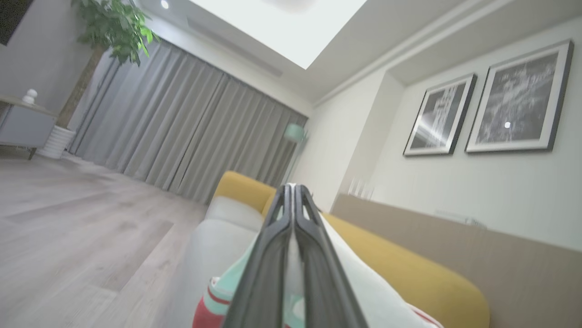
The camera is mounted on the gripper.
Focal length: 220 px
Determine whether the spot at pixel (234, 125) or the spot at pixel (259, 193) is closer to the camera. The spot at pixel (259, 193).
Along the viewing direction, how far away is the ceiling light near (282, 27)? 8.2 ft.
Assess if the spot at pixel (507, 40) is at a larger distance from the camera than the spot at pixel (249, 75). No.
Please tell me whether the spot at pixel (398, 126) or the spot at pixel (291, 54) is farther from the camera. The spot at pixel (291, 54).
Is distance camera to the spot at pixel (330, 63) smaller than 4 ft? No.
